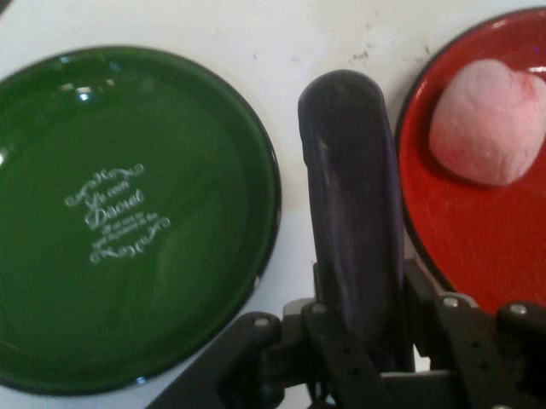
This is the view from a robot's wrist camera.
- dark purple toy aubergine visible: Yes
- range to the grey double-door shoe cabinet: Grey double-door shoe cabinet not visible
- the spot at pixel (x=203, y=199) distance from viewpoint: 33.6 cm
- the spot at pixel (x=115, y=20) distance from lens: 39.0 cm
